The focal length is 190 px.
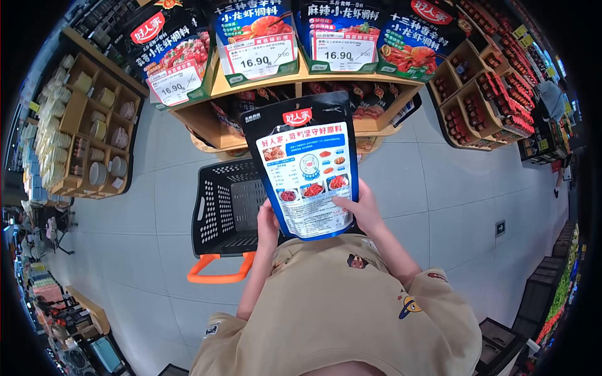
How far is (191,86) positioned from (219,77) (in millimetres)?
78

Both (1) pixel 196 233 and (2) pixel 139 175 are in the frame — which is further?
(2) pixel 139 175

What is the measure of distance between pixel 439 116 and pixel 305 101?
208.1 cm

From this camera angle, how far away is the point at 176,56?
0.944ft

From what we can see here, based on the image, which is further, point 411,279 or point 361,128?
point 361,128

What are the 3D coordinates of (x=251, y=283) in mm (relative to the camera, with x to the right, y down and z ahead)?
(-100, 186, 371)

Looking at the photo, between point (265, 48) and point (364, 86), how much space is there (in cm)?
35.5

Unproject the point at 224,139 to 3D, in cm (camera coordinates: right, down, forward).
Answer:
(-32.7, -24.8, 79.2)

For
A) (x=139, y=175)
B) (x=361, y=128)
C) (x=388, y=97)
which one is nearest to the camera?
(x=388, y=97)

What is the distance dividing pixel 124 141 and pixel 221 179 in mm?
1606

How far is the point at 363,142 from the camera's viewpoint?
1.00 metres

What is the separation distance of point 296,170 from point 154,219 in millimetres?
1875

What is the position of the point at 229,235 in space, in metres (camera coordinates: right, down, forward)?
(-0.445, 0.260, 1.175)

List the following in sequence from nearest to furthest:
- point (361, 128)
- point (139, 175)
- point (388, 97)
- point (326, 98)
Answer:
point (326, 98)
point (388, 97)
point (361, 128)
point (139, 175)

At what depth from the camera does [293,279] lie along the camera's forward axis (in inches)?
12.10

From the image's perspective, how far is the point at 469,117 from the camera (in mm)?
1098

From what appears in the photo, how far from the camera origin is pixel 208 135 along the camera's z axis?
0.66 m

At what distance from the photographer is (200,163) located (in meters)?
1.64

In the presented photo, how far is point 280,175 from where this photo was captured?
336mm

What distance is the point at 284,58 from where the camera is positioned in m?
0.34

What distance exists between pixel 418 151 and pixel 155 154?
2.60 meters

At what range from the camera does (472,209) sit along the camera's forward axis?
4.567 ft

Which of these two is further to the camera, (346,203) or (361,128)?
(361,128)
